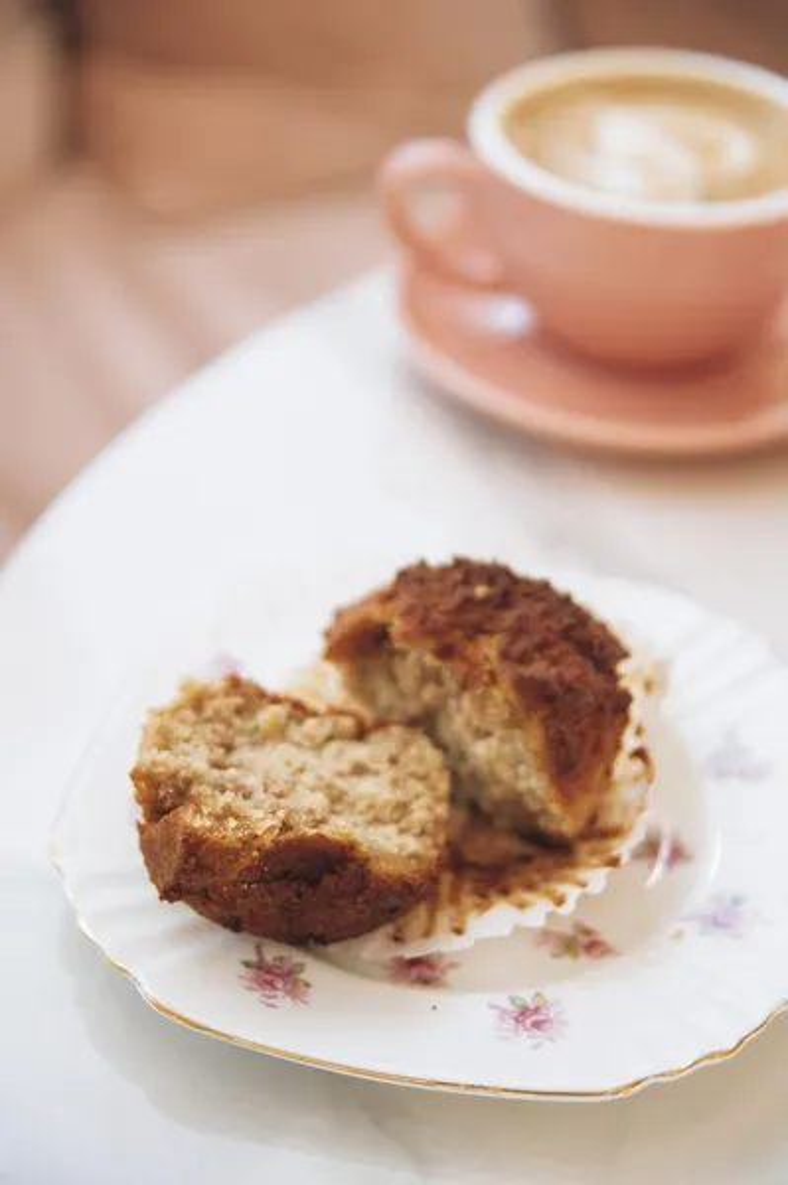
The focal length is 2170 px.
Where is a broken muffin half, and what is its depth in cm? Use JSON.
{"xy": [287, 814], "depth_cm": 44.3}
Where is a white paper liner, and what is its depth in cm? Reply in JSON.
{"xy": [520, 858], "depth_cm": 47.1}
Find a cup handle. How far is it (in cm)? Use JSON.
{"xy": [425, 241], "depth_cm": 62.9}
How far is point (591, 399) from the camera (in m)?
0.606
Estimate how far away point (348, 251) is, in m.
0.779
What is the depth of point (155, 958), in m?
0.416
